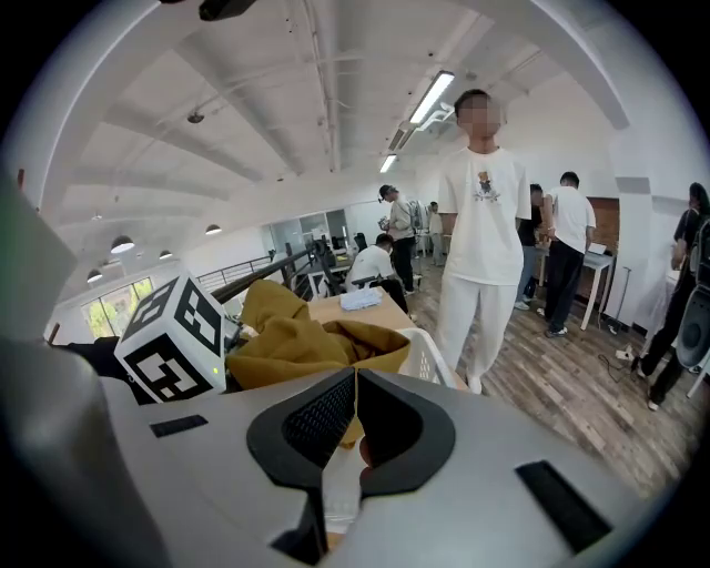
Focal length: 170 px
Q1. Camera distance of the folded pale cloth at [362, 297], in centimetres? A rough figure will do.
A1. Approximately 90 centimetres.

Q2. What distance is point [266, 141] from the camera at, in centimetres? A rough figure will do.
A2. It's 243 centimetres away.

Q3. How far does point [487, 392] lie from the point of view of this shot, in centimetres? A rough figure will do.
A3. Roughly 89 centimetres from the viewpoint.

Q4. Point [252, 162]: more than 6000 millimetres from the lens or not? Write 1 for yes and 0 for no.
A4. 0

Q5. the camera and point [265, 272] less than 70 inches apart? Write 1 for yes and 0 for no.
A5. 1

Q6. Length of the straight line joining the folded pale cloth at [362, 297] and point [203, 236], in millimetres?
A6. roughly 6991 millimetres

